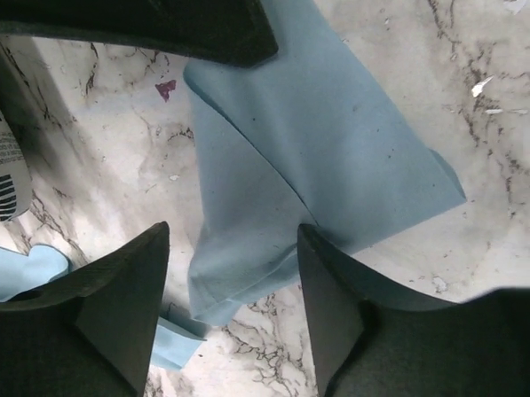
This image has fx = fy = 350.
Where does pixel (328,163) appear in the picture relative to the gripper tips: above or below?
above
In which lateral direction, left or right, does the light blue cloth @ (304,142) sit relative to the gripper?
right
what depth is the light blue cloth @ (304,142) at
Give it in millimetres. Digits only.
134
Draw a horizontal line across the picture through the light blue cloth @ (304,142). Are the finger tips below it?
yes
